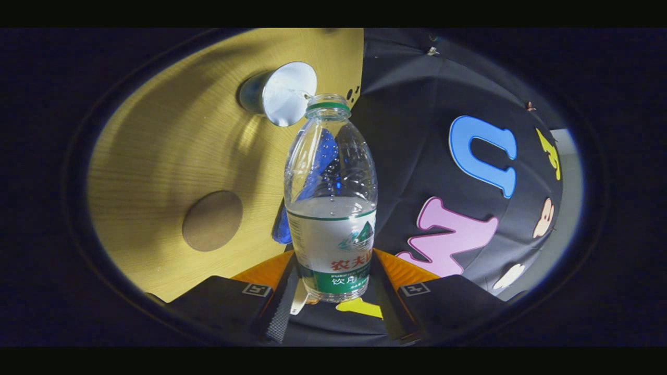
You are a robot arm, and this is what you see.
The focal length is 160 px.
Report the depth value at the spot at pixel column 315, row 229. Use centimeters. Digits only.
9.5
How far does the spot at pixel column 344, row 223 lie from the point of view of this shot (centimeters)? Digits only.
9.3
How far from the camera would you say the spot at pixel column 329, row 211 is (centimeters)? Digits only.
9.2
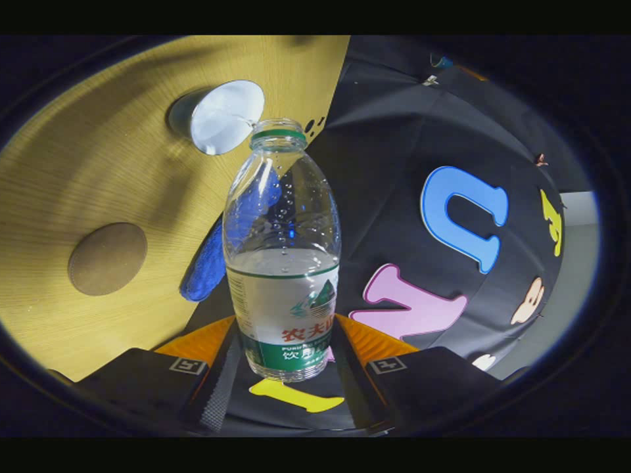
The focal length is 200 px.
Report the depth value at the spot at pixel column 310, row 355. Use centimeters. Digits only.
10.2
How far does the spot at pixel column 139, row 351 lie from the point of view of this shot (centimeters)? Digits only.
4.7
How far from the camera would you say the spot at pixel column 322, row 358 is (centimeters)? Digits only.
11.2
